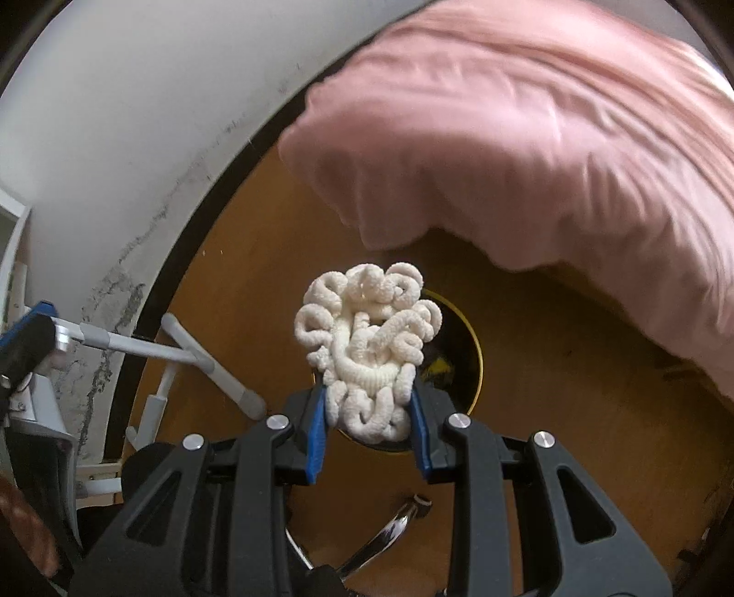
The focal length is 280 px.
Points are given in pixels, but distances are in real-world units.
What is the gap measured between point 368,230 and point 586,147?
336 millimetres

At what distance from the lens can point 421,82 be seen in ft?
0.98

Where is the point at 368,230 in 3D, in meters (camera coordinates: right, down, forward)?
(0.000, -0.111, 0.429)

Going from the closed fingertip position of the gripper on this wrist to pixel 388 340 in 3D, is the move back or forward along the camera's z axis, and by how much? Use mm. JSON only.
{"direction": "back", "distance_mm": 22}

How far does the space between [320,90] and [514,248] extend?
0.36 meters

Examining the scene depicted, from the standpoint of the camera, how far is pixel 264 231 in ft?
2.69

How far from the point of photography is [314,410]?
8.6cm

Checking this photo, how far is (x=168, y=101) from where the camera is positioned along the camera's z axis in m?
0.50

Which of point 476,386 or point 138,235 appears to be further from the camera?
point 138,235

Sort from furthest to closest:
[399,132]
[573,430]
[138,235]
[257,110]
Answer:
[257,110] → [138,235] → [573,430] → [399,132]

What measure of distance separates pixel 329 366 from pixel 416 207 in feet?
0.96

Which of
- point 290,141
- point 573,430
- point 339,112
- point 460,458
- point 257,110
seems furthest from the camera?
point 257,110

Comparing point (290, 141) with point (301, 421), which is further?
point (290, 141)

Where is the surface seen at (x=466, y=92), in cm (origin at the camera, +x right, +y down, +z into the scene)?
(13.1, -28.1, 28.3)

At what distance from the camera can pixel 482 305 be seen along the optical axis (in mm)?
636

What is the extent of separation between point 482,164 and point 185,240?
938 mm

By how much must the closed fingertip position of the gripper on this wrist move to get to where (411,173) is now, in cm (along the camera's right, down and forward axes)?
(4.6, -17.8, 15.6)

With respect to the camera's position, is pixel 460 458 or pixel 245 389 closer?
pixel 460 458

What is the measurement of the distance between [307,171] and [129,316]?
831mm

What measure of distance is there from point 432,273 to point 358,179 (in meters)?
0.40

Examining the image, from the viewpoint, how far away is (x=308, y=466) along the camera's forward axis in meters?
0.07

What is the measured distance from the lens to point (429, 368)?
0.50 m

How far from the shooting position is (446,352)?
1.716 ft

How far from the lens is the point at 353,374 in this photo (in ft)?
0.33

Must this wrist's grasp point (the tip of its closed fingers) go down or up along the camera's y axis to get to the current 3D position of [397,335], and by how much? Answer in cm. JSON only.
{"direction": "up", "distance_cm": 2.4}

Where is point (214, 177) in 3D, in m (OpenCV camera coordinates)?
(-0.536, -0.434, 0.803)

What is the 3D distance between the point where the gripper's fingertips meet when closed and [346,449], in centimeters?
57.1
